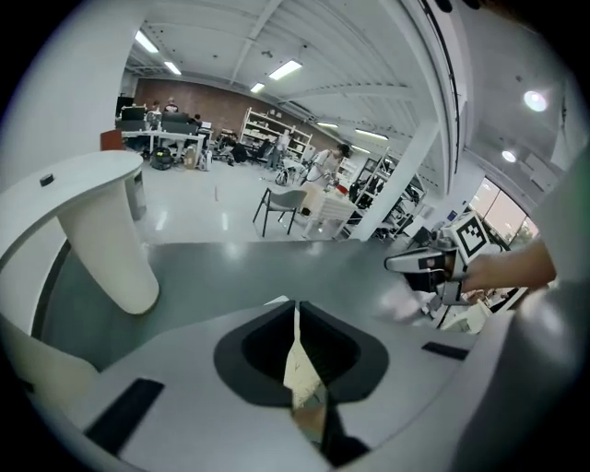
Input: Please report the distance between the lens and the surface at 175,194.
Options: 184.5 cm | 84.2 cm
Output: 184.5 cm
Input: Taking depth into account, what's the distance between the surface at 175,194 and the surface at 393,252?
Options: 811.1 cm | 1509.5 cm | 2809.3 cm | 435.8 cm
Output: 435.8 cm
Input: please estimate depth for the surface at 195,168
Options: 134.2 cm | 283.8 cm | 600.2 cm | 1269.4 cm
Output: 283.8 cm
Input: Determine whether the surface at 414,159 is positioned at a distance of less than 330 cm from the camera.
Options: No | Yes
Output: Yes
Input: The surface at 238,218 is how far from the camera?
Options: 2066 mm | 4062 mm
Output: 2066 mm
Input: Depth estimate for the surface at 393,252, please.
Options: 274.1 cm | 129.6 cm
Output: 274.1 cm
